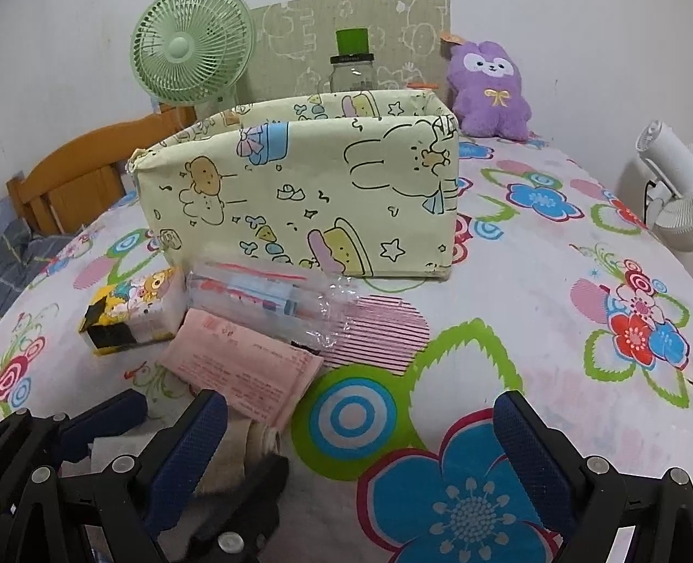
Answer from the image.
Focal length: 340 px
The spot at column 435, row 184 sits 0.161 m from the camera.
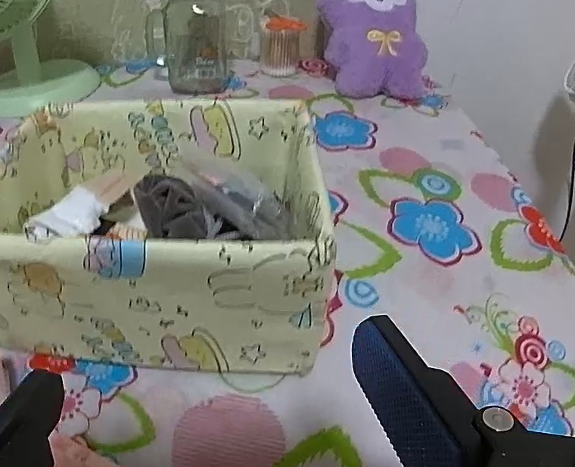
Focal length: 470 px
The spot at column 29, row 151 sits 0.276 m from the camera.
